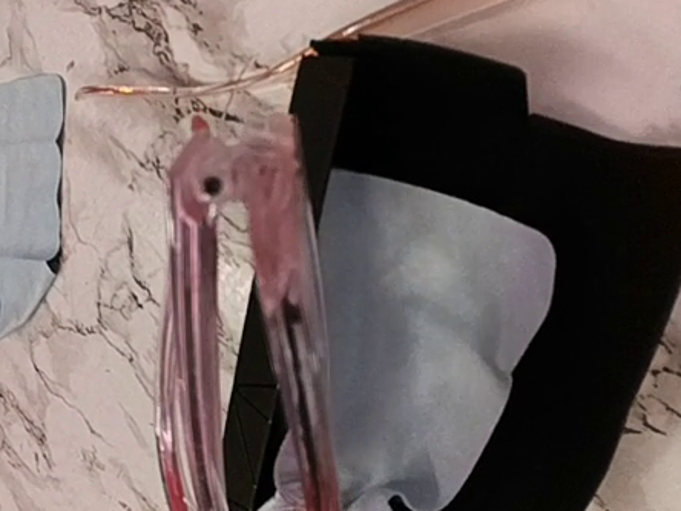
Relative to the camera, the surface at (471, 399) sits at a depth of 0.126 metres.
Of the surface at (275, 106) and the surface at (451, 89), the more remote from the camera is the surface at (275, 106).
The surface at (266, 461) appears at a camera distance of 0.127 metres.
